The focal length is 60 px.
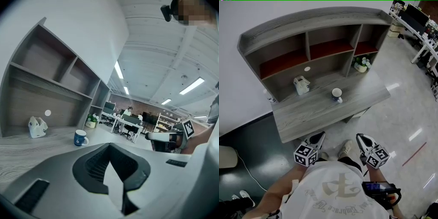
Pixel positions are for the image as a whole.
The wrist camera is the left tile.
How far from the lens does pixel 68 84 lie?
0.472 meters

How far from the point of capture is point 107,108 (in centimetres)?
310.0

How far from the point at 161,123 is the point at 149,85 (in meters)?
3.432

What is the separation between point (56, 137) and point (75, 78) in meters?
0.501

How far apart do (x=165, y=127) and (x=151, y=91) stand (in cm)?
339.8

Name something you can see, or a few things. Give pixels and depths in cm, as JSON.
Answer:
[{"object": "cup", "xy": [80, 138], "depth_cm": 36.6}]

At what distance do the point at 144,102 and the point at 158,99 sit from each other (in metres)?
1.060

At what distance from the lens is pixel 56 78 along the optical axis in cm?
36.5

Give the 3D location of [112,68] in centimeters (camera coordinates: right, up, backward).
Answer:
(5.1, 67.9, -96.3)

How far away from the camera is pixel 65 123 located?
560 mm

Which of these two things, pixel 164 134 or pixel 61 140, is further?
pixel 61 140

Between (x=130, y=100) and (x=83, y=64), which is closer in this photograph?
(x=83, y=64)

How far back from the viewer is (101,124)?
3.667 meters

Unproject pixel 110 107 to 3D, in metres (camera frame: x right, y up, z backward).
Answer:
(0.030, 0.113, -3.093)

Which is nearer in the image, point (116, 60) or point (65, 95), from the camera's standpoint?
point (65, 95)

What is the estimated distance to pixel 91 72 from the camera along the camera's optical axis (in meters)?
0.529

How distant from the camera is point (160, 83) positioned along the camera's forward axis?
2416 millimetres

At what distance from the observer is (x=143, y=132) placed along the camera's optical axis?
4768mm
